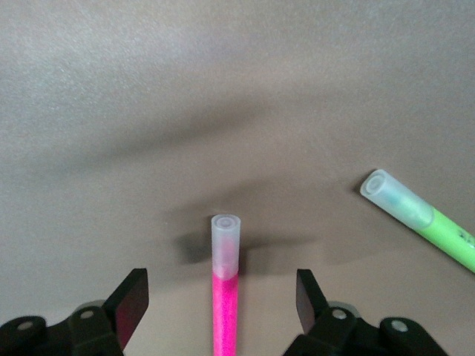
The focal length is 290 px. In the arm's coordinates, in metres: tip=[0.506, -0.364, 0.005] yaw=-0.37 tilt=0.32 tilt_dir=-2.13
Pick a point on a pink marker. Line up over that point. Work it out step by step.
Pink marker: pixel (225, 312)
Going straight down, the gripper lands at: (222, 284)
Error right in the image ≈ 0.001 m
Error up in the image ≈ -0.024 m
Image right, in the arm's axes = (cos(yaw), sin(yaw)) = (cos(-0.37), sin(-0.37)) = (0.932, -0.362)
Image up, in the arm's axes = (-sin(yaw), cos(yaw)) = (0.362, 0.932)
Move = error right × image right + error up × image up = 0.001 × (0.932, -0.362) + (-0.024) × (0.362, 0.932) = (-0.008, -0.023) m
New position = tip + move = (0.506, -0.364) + (-0.008, -0.023) = (0.498, -0.387) m
Distance to move = √((-0.008)² + (-0.023)²) = 0.024 m
Lined up before moving (within 0.02 m)? 0.024 ≥ 0.02, so no
